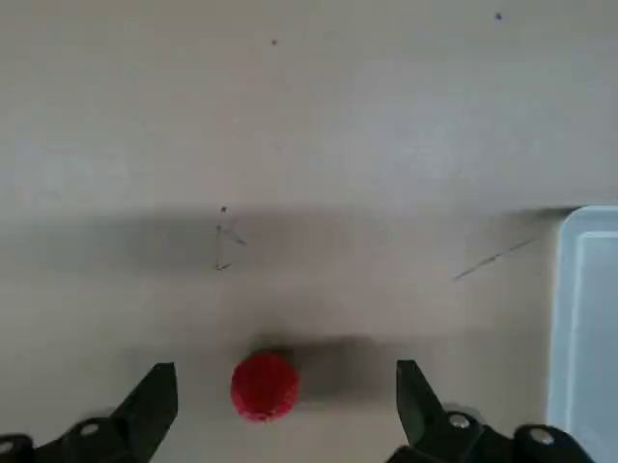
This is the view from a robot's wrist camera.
Please tell me the depth of point (x=318, y=129) as seen from the camera.
A: 17.9cm B: 12.3cm

A

Guess how far point (x=377, y=222) is from the lens.
A: 6.7cm B: 18.2cm C: 11.1cm

B

How far off is point (x=159, y=153) from whoever took this picture?
A: 18.2cm B: 36.4cm C: 72.6cm D: 9.1cm

A

